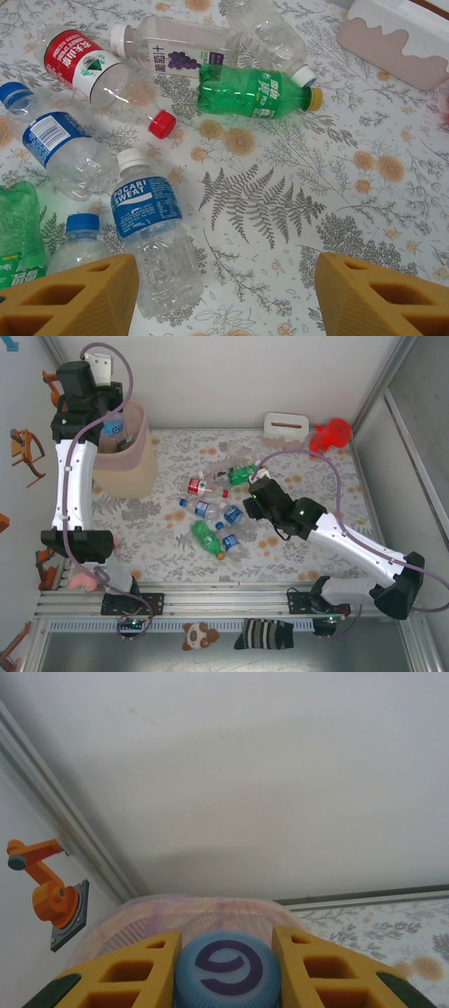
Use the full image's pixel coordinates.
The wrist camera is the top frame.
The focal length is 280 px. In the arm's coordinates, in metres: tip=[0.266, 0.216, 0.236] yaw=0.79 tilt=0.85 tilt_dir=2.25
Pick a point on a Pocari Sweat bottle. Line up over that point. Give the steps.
Pocari Sweat bottle: pixel (151, 228)
Going straight down, the gripper lands at: (202, 275)
Error right in the picture ≈ -0.049 m
Error up in the picture ≈ 0.040 m
Picture right, in the arm's axes = (cos(yaw), sin(yaw)) = (cos(0.79), sin(0.79)) = (0.704, 0.710)
Picture up, in the arm's axes = (-sin(yaw), cos(yaw)) = (-0.710, 0.704)
Move = error right × picture right + error up × picture up = -0.049 × (0.704, 0.710) + 0.040 × (-0.710, 0.704) = (-0.063, -0.007) m
Goal = tip + move = (0.266, 0.216) + (-0.063, -0.007) = (0.203, 0.209) m
Distance to move = √((-0.063)² + (-0.007)²) = 0.063 m
Lined up already (within 0.02 m)? 0.063 ≥ 0.02, so no
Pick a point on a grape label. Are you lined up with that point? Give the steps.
Grape label: pixel (179, 52)
Going straight down, the gripper lands at: (202, 275)
Error right in the picture ≈ -0.036 m
Error up in the picture ≈ 0.257 m
Picture right, in the arm's axes = (cos(yaw), sin(yaw)) = (cos(0.79), sin(0.79)) = (0.704, 0.710)
Picture up, in the arm's axes = (-sin(yaw), cos(yaw)) = (-0.710, 0.704)
Move = error right × picture right + error up × picture up = -0.036 × (0.704, 0.710) + 0.257 × (-0.710, 0.704) = (-0.208, 0.155) m
Goal = tip + move = (0.266, 0.216) + (-0.208, 0.155) = (0.058, 0.371) m
Distance to move = √((-0.208)² + 0.155²) = 0.259 m
Lined up (within 0.02 m)? 0.259 ≥ 0.02, so no
